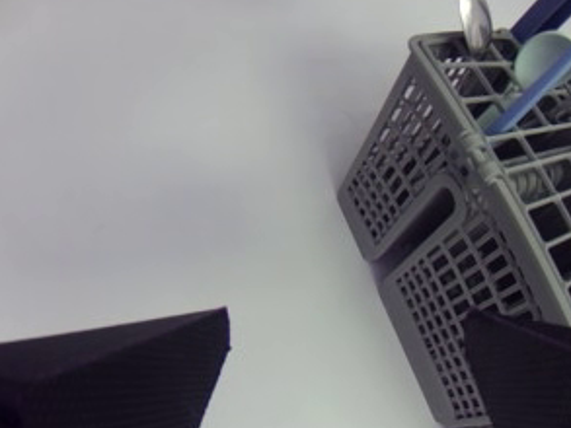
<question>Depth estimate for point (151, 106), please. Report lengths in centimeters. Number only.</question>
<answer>26.7</answer>
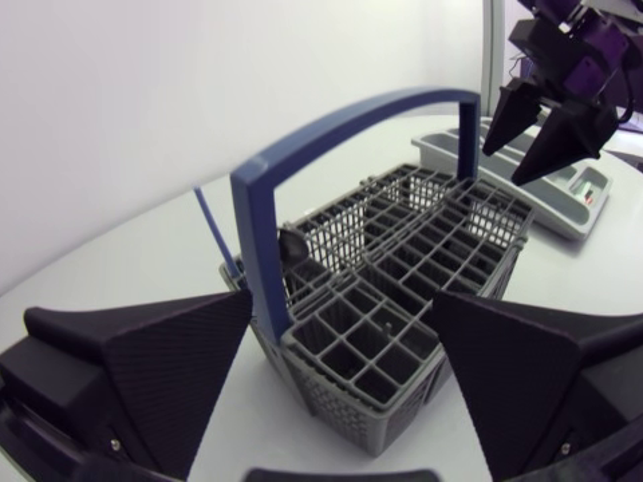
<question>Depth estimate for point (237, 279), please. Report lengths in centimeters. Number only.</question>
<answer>19.5</answer>
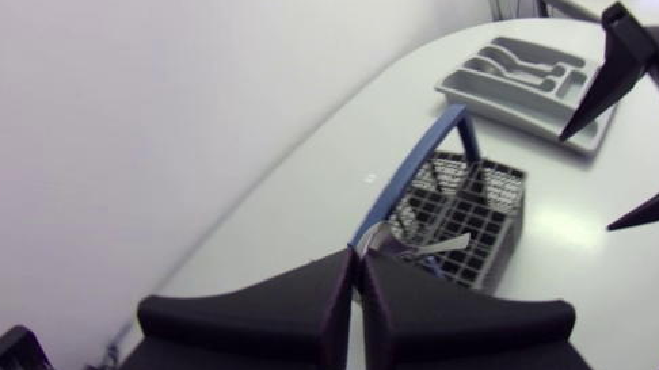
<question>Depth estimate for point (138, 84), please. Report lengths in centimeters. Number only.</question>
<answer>51.9</answer>
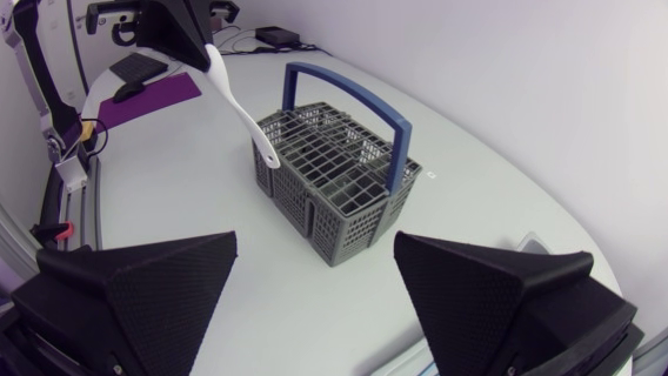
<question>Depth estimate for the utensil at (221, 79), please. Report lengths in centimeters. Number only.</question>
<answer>17.2</answer>
